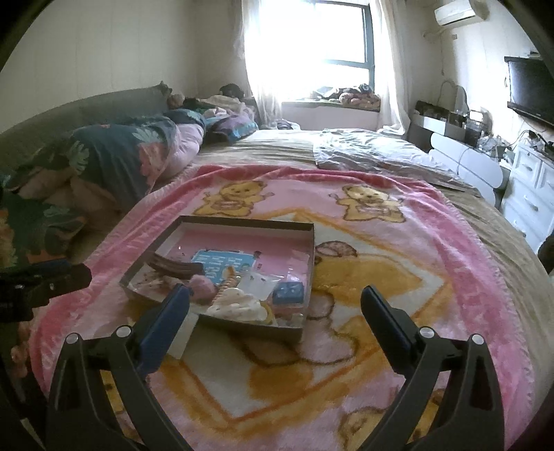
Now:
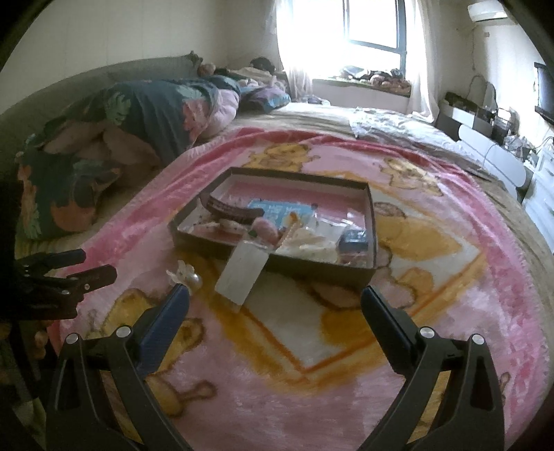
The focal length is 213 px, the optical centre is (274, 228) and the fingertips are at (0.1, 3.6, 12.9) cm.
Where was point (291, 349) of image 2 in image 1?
[220, 401]
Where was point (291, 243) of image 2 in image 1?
[222, 302]
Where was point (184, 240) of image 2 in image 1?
[133, 296]
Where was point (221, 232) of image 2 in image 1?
[165, 288]
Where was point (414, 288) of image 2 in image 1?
[356, 339]
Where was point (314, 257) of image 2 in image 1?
[241, 318]
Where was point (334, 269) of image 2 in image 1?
[261, 328]
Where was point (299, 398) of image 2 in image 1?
[226, 444]
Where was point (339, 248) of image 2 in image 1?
[273, 303]
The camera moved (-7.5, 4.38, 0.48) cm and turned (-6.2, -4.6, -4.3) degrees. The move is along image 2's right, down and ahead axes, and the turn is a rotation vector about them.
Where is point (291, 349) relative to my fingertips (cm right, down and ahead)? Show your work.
Match in image 1: (220, 401)
Lens distortion: too large to triangulate
Depth ≈ 18.9 cm
Right of the camera ≈ 1.7 cm
Down from the camera ≈ 12.2 cm
From the fingertips = (right, down, depth) - fingertips = (1.7, 12.2, 18.9) - (0.1, 3.6, 12.9) = (1.6, 8.6, 6.0) cm
Would the fingertips close on that exact spot? no
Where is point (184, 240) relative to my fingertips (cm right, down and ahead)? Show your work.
Match in image 1: (133, 296)
Lens distortion: too large to triangulate
Depth ≈ 29.7 cm
Right of the camera ≈ -13.5 cm
Down from the camera ≈ 1.8 cm
From the fingertips = (right, down, depth) - fingertips = (-13.5, 1.8, 29.7) - (0.1, 3.6, 12.9) = (-13.6, -1.8, 16.8) cm
Would the fingertips close on that exact spot? no
